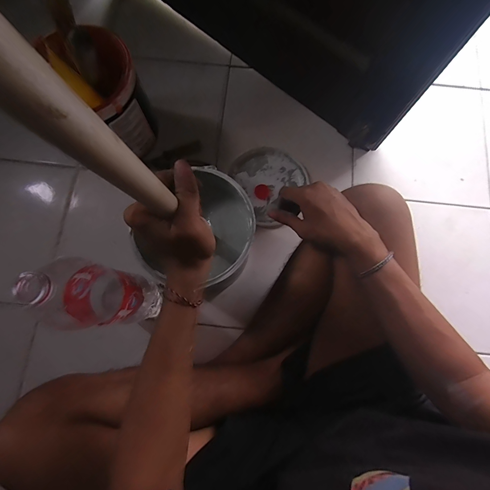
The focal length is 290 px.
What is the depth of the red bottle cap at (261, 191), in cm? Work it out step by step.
Endpoints: (253, 192), (270, 192)
Physical span ≈ 3.6 cm
Apparent span = 270 − 253 = 17 px
Distance = focal length × physical span / apparent span = 290 × 3.6 / 17 = 61.4 cm
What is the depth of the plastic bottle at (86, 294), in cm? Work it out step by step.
Endpoints: (15, 301), (156, 284)
Physical span ≈ 19.8 cm
Apparent span = √((156 − 15)² + (301 − 284)²) = 142 px
Distance = focal length × physical span / apparent span = 290 × 19.8 / 142 = 40.4 cm
